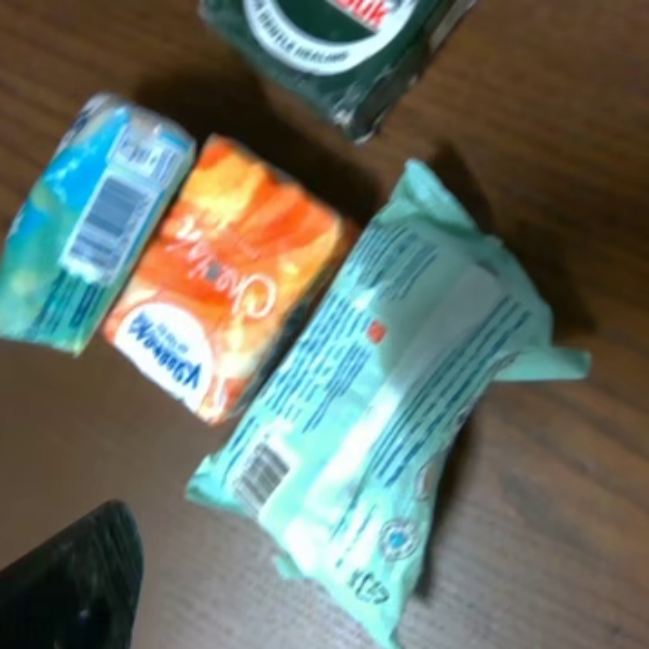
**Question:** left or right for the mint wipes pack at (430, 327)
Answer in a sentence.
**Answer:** To bring the tool in line with the mint wipes pack at (430, 327), nudge it right.

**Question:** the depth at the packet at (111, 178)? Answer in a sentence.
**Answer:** The distance from the camera to the packet at (111, 178) is 166 mm.

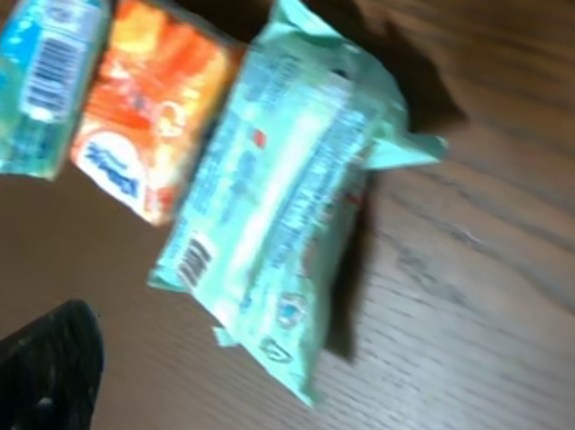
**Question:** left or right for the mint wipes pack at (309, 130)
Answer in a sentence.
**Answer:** To bring the tool in line with the mint wipes pack at (309, 130), nudge it left.

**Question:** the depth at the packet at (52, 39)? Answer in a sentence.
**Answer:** The distance from the camera to the packet at (52, 39) is 190 mm.

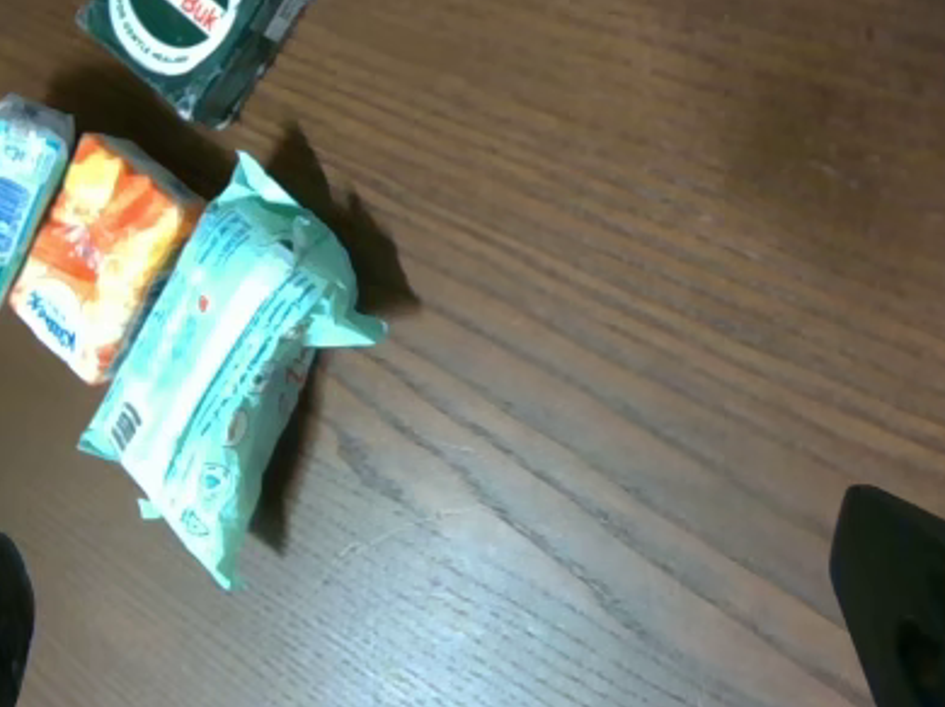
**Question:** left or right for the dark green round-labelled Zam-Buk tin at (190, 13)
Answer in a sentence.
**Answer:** To bring the tool in line with the dark green round-labelled Zam-Buk tin, nudge it left.

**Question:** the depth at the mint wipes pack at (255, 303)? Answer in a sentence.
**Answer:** The distance from the camera to the mint wipes pack at (255, 303) is 237 mm.

